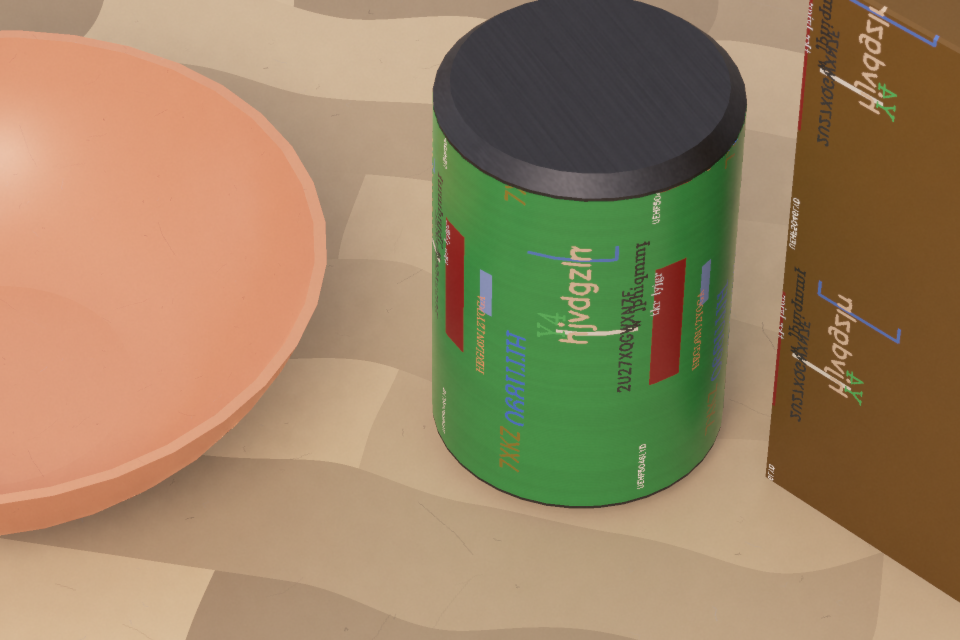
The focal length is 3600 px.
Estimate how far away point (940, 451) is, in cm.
84.7
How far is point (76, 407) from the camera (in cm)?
91.3
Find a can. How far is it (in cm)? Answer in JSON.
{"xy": [583, 248], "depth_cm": 83.0}
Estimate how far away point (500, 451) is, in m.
0.884
